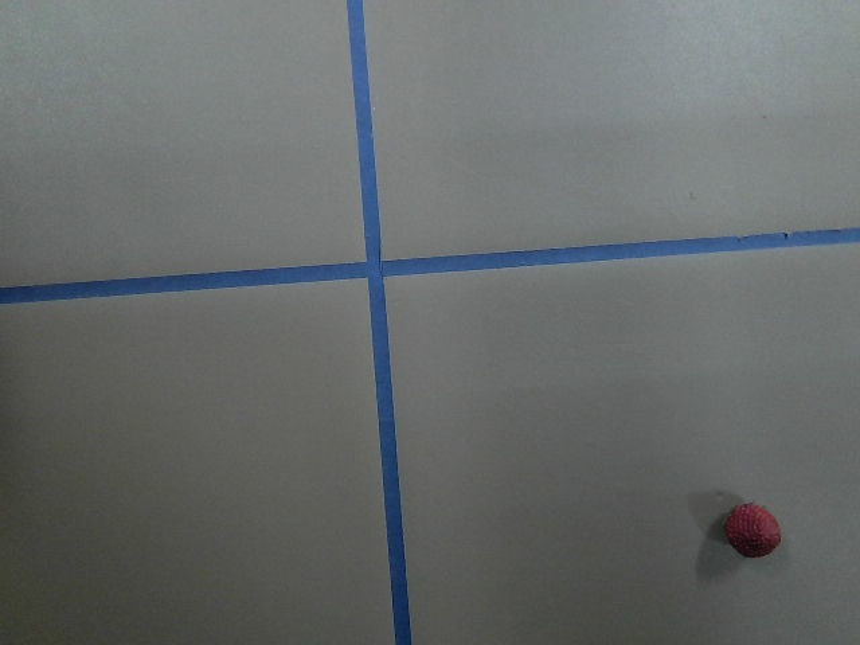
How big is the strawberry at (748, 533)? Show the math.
Real span ≈ 3.0 cm
Edges: (734, 548), (770, 512)
Apparent span = √((770 − 734)² + (548 − 512)²) = 51 px
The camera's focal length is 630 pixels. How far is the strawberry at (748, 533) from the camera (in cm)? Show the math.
Distance from the camera = focal length × real span / apparent span = 630 × 3.0 / 51 = 37.1 cm
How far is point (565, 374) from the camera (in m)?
0.390
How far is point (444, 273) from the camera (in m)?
0.389
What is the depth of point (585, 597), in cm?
38.6
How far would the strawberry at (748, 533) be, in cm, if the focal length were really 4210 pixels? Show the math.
Distance from the camera = focal length × real span / apparent span = 4210 × 3.0 / 51 = 247.6 cm
